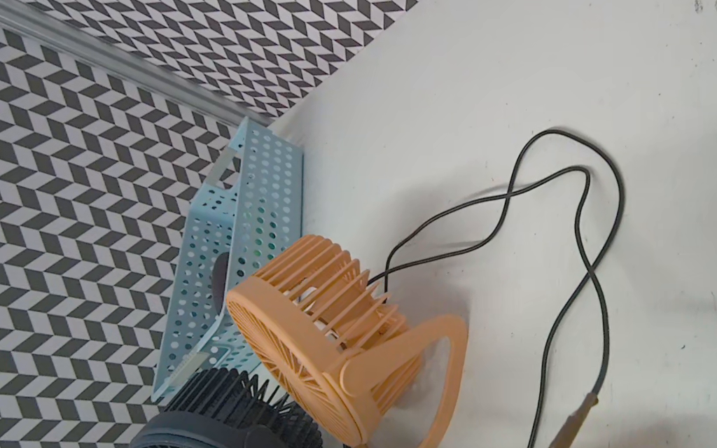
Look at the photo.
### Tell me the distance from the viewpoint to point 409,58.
Approx. 0.480 metres

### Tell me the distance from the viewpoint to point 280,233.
Approx. 0.565 metres

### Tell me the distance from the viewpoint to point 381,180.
Approx. 0.456 metres

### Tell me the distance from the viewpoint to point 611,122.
Approx. 0.252 metres

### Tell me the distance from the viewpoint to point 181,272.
Approx. 0.692 metres

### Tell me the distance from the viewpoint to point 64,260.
Approx. 0.730 metres

